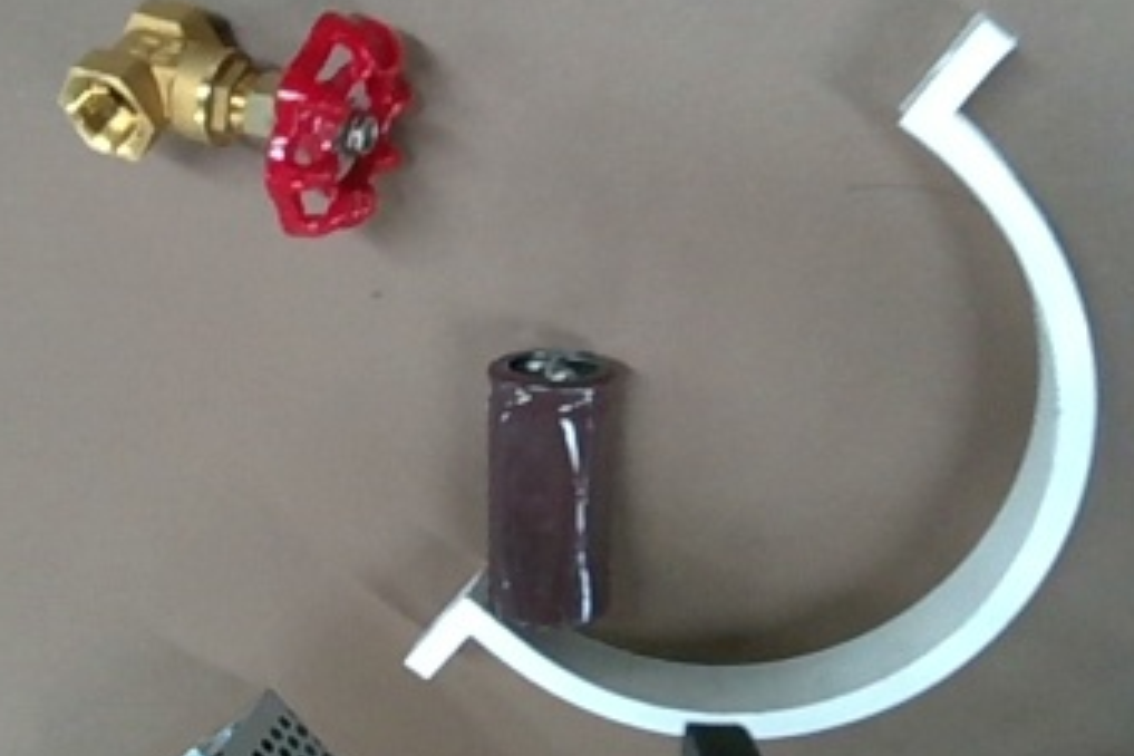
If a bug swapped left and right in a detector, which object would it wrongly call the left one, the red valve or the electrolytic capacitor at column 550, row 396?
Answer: the electrolytic capacitor
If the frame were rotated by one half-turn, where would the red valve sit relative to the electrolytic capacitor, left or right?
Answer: right
